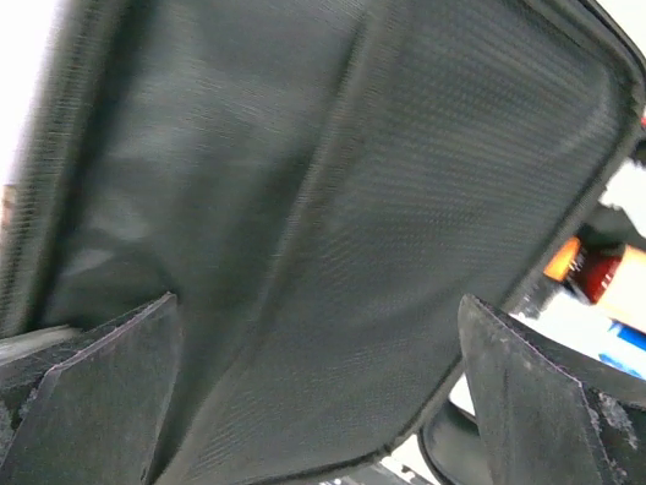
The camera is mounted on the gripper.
Of the spot at (85, 277) and the spot at (597, 118), the lower depth value goes to the spot at (85, 277).
Of the spot at (29, 218) and the spot at (69, 396), the lower depth value goes to the spot at (69, 396).
Relative to the camera, the spot at (98, 114) sits at a depth of 11.0 centimeters.
